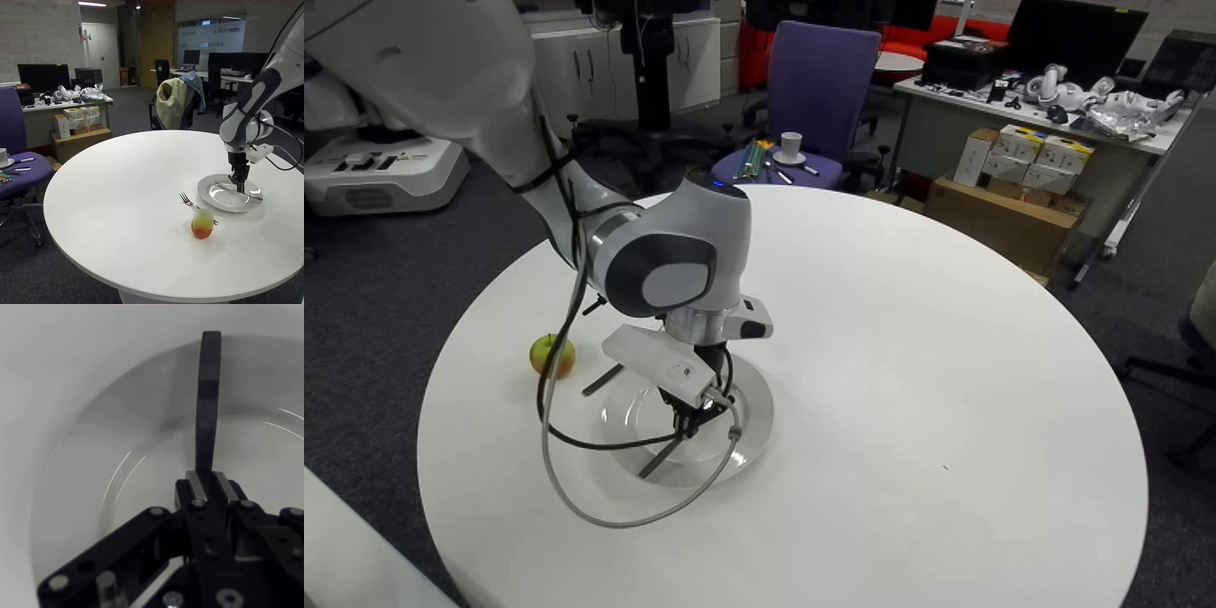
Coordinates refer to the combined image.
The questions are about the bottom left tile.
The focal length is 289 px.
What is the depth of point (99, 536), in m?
0.186
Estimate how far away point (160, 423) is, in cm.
18.3
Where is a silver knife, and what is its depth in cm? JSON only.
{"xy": [208, 401], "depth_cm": 15.9}
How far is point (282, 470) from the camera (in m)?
0.187
